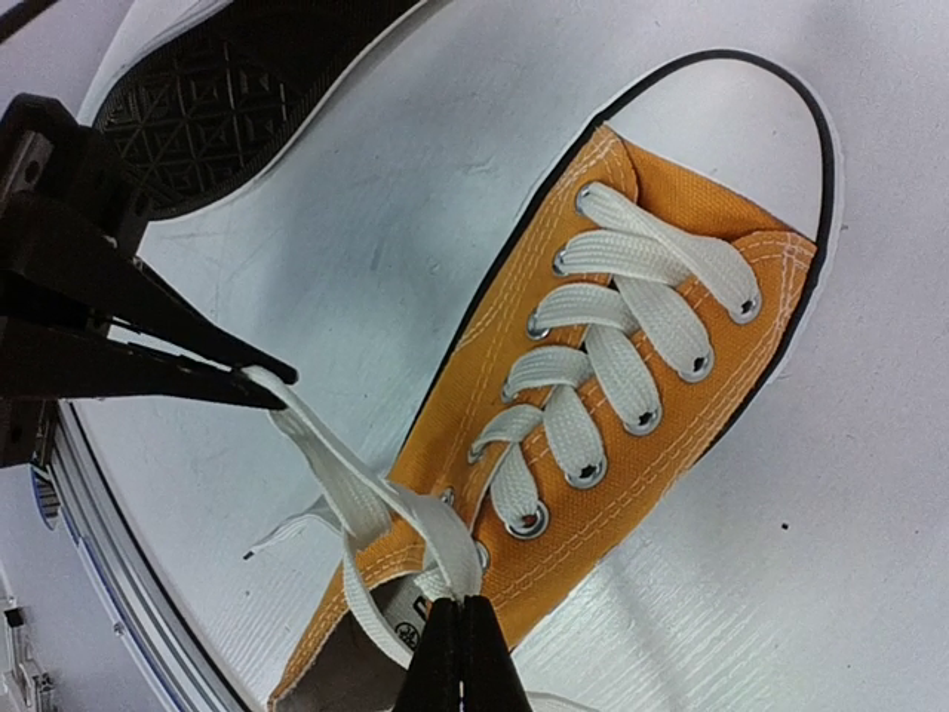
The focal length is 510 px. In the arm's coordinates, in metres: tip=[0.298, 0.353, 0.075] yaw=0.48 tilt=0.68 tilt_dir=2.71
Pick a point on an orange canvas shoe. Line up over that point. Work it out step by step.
Orange canvas shoe: pixel (650, 288)
Where the gripper would land: (504, 586)
Error right in the image ≈ 0.032 m
Error up in the image ≈ 0.067 m
Image right, in the arm's axes = (cos(yaw), sin(yaw)) = (cos(0.48), sin(0.48)) = (0.887, 0.462)
Image up, in the arm's axes = (-sin(yaw), cos(yaw)) = (-0.462, 0.887)
Move = error right × image right + error up × image up = 0.032 × (0.887, 0.462) + 0.067 × (-0.462, 0.887) = (-0.003, 0.074) m
New position = tip + move = (0.298, 0.353) + (-0.003, 0.074) = (0.295, 0.427) m
Length of the move = √((-0.003)² + 0.074²) = 0.074 m
Lined up already (within 0.02 m)? 0.074 ≥ 0.02, so no
